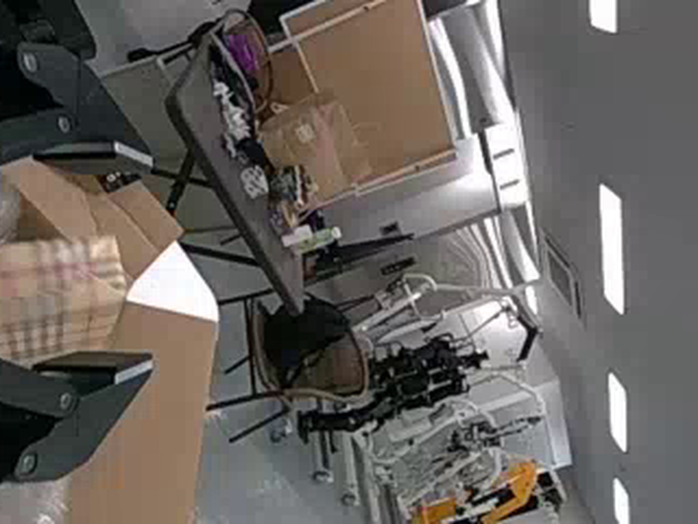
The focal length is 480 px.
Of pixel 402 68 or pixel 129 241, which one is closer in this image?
pixel 129 241

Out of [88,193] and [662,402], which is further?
[662,402]

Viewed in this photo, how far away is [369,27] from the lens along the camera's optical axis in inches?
125.13

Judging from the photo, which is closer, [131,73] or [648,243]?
[131,73]

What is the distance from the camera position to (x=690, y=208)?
2.71 metres

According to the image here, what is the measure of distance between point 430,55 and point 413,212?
2297mm

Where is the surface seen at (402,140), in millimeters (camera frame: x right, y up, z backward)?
(418, 949, -3701)

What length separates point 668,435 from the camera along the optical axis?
4259mm

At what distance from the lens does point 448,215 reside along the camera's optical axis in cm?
529.8

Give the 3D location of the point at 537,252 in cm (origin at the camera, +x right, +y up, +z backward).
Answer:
(223.1, 11.7, -558.5)

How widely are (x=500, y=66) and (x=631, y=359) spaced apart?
9.760 feet

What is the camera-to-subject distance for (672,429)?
4.13 metres

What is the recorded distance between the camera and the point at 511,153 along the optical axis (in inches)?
173.68

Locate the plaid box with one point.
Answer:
(44, 298)

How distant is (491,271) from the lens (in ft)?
17.16

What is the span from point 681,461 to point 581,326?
1.70m

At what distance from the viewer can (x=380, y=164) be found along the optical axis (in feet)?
12.52

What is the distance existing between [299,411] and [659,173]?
9.203ft
